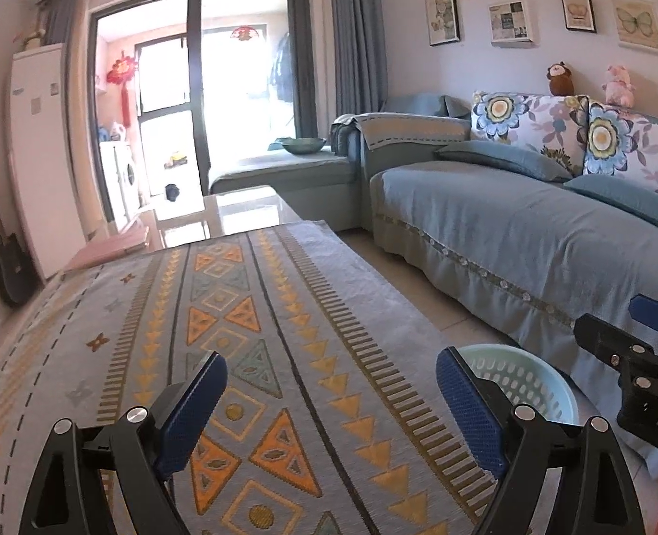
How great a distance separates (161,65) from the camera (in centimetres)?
259.2

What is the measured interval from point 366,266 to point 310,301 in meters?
0.146

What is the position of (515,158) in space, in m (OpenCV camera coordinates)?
(0.732, -0.435, 0.938)

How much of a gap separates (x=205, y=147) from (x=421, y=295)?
2.112 metres

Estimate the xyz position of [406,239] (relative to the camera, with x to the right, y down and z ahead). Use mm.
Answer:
(316, -115, 1174)

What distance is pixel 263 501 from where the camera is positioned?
153 millimetres

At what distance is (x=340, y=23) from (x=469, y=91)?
133.1 cm

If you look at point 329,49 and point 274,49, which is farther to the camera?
point 274,49

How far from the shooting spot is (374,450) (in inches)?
7.42

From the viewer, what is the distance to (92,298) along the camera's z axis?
0.413 metres

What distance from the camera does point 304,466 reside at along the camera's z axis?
0.589ft

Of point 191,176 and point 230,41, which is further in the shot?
point 191,176

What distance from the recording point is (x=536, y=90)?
43.11 inches

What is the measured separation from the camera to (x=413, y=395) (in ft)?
0.765

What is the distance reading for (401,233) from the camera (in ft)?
3.922

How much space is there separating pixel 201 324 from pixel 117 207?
110.18 inches

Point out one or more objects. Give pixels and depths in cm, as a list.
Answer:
- patterned tablecloth (237, 341): 31.3 cm

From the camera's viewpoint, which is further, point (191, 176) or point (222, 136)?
point (191, 176)
